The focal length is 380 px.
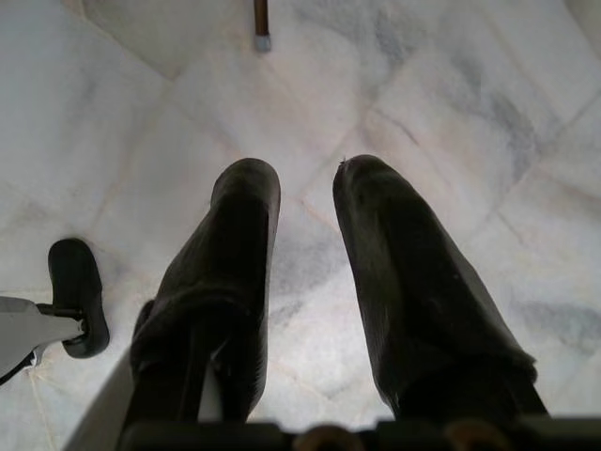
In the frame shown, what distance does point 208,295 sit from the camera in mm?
102

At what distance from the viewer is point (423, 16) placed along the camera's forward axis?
24.20 inches

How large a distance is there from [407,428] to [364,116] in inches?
23.65

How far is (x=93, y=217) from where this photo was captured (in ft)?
1.976

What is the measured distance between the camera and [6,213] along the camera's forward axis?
595 mm

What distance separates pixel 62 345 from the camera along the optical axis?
61.2cm

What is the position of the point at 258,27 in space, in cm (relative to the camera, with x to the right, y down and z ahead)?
(-6.2, -28.6, 56.1)

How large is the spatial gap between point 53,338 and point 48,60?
41.6cm

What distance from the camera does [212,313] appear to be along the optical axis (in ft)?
0.326

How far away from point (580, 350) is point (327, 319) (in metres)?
0.474

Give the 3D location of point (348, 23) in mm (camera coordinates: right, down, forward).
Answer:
(78, -315, 607)

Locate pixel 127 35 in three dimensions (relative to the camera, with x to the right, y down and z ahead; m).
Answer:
(-0.268, -0.287, 0.586)

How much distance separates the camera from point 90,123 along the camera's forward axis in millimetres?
592

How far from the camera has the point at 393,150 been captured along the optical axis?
0.628m

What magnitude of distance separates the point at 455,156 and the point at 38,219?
0.684m

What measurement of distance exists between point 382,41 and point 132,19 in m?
0.394

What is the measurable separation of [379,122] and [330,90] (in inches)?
3.79

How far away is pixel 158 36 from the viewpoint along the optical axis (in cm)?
58.9
